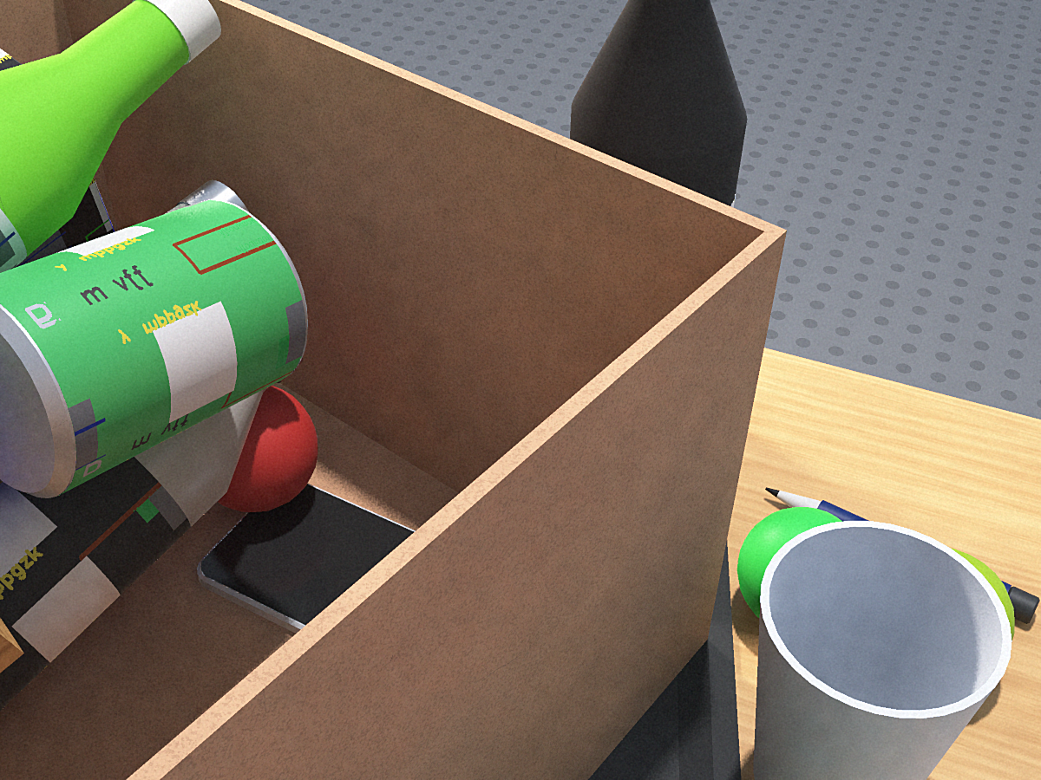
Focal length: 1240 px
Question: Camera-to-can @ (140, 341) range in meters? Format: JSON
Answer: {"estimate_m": 0.402}

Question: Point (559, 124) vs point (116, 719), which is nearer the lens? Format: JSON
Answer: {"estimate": "point (116, 719)"}

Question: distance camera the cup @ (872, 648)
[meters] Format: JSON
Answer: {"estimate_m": 0.496}

